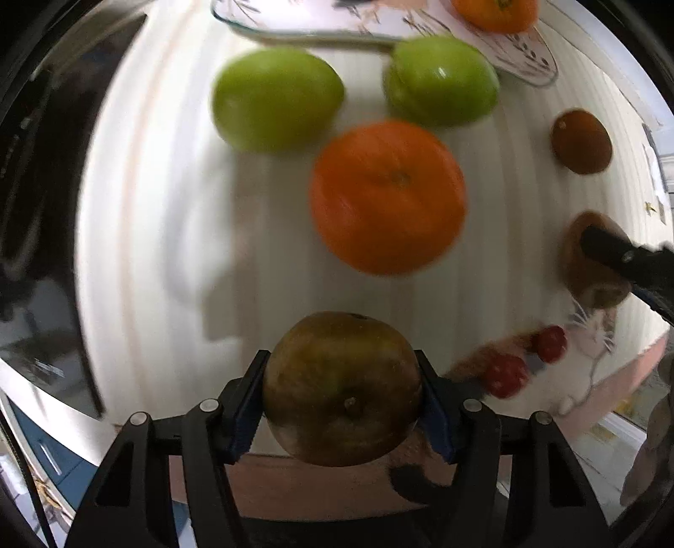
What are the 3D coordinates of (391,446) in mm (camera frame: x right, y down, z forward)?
(19, 58, 79)

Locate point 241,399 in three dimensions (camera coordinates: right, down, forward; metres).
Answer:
(-0.033, 0.039, 0.077)

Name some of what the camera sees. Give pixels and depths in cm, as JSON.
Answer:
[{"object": "brownish apple", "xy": [342, 388], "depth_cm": 7.7}, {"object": "green fruits", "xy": [276, 99], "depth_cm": 7.2}]

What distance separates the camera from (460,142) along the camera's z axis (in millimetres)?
120

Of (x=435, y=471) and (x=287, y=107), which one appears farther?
(x=435, y=471)

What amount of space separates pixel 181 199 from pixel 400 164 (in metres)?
0.112

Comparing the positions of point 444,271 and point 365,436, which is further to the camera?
point 444,271

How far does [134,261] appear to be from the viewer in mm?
114

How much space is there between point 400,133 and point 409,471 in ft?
0.630

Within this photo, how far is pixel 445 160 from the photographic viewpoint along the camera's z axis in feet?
0.230

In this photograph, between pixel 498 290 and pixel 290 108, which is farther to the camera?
pixel 498 290

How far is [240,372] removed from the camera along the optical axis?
4.93 inches

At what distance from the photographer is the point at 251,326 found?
123 millimetres

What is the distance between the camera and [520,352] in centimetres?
13.6

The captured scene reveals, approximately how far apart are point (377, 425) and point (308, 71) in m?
0.128

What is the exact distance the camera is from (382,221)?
0.234 ft

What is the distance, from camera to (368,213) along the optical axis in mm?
71

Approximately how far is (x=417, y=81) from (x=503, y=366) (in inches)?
6.09
